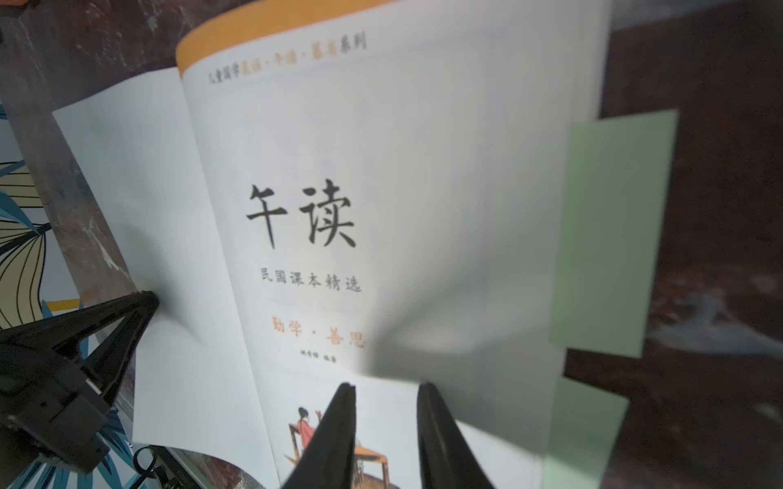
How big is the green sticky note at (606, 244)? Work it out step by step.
Real span ~ 5.2 cm
Edge pixels: (592, 350), (625, 116)
Apparent span = sqrt((625 - 592)**2 + (350 - 116)**2) = 236 px
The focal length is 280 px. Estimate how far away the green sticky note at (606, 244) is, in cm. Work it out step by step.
Depth = focal length * real span / apparent span = 280 * 5.2 / 236 = 6.2 cm
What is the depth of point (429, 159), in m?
0.075
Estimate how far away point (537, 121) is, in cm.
6.2
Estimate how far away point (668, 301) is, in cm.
6.1
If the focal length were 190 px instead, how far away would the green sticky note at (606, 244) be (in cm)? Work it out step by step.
Depth = focal length * real span / apparent span = 190 * 5.2 / 236 = 4.2 cm
